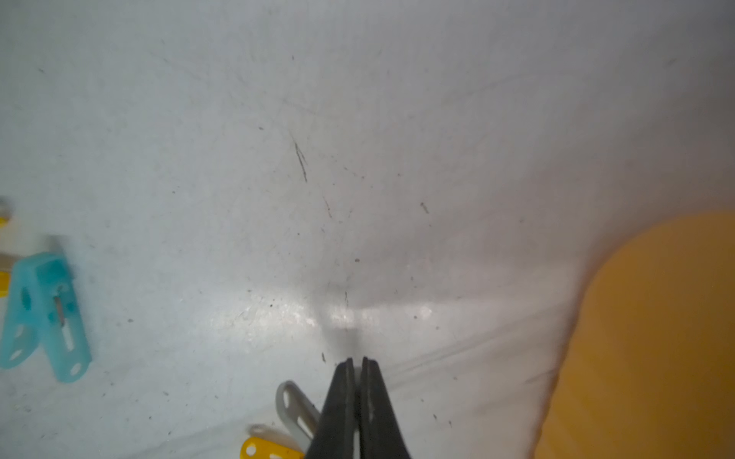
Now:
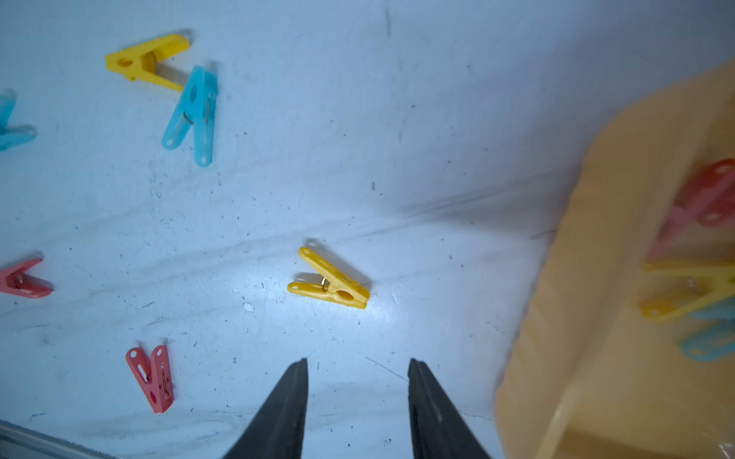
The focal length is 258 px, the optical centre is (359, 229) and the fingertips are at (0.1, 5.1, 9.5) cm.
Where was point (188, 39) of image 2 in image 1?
[3, 211]
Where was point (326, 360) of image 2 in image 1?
out of view
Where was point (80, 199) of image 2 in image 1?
out of view
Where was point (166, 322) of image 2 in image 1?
out of view
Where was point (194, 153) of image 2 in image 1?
[56, 368]
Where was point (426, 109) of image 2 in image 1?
[376, 260]
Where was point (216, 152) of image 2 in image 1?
[95, 348]
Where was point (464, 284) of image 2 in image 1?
[455, 440]
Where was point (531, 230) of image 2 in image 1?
[525, 374]
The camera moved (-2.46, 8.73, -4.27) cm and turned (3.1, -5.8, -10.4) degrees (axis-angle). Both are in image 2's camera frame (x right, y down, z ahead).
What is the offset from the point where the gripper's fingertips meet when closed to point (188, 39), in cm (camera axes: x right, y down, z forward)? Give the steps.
Same point in image 1: (3, 211)
Lens distortion: small, but non-square pixels can throw off triangulation
Depth by eye ≈ 16.5 cm
Right of the camera ≈ -11.0 cm
Down from the camera ≈ -11.4 cm
Offset = (right, down, depth) - fingertips = (-11.0, -11.4, 16.5) - (0.1, 5.1, 9.5) = (-11.1, -16.5, 7.0) cm
Between the fingers? no
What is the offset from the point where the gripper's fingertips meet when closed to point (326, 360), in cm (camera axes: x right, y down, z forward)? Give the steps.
Same point in image 1: out of view, so can't triangulate
Depth by eye ≈ 19.6 cm
Right of the camera ≈ -2.5 cm
Down from the camera ≈ 9.3 cm
Offset = (right, down, depth) - fingertips = (-2.5, 9.3, 19.6) - (0.1, 5.1, 9.5) = (-2.6, 4.2, 10.1) cm
Between the fingers? no
